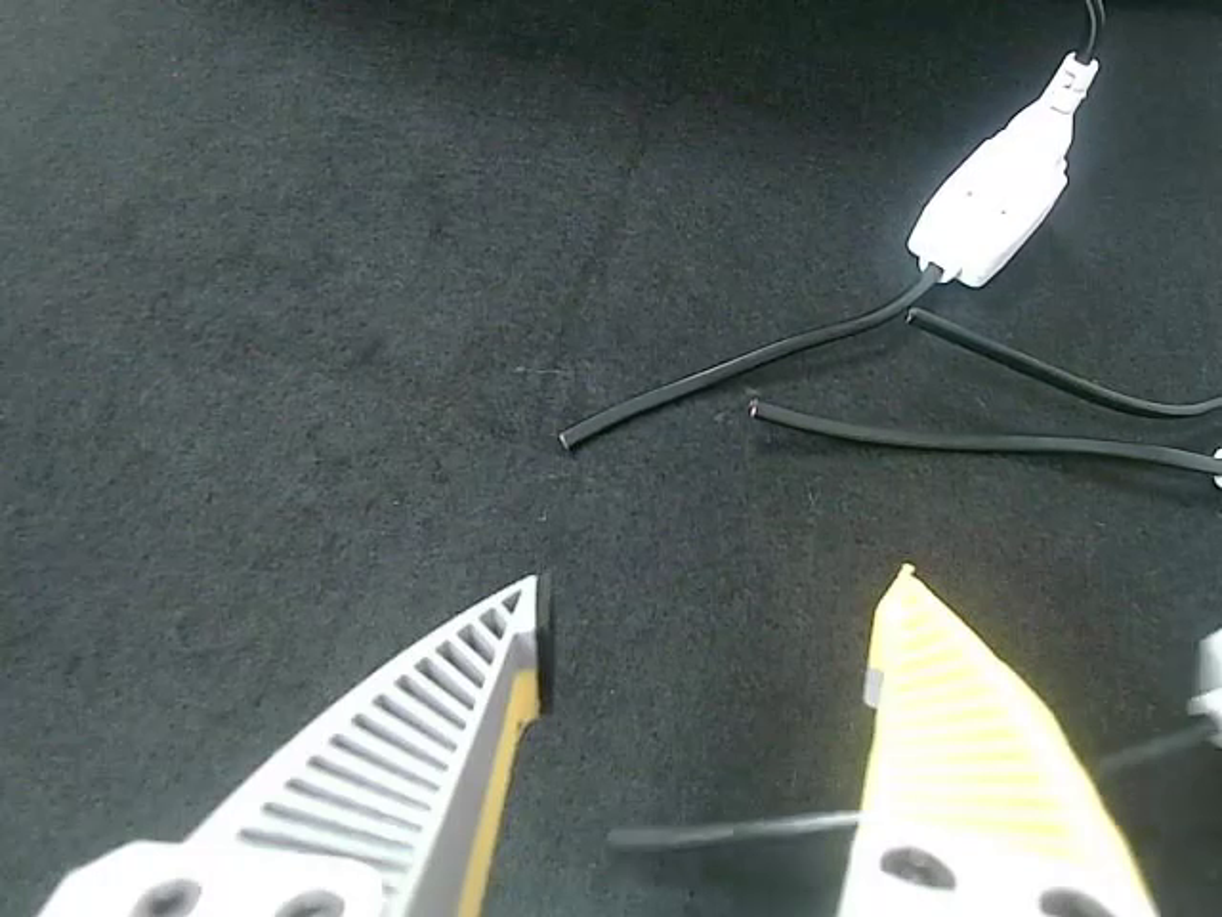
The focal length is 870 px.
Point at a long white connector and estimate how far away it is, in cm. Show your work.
Location: (999, 195)
Edge pixels: (985, 143), (1053, 201)
Size in pixels = sqrt((1053 - 985)**2 + (201 - 143)**2) = 89 px
Actual size ~ 2.7 cm
Distance = focal length * actual size / size in pixels = 870 * 2.7 / 89 = 26.4 cm
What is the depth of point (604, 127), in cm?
29.9
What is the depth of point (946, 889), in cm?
7.5
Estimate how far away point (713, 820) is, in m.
0.193
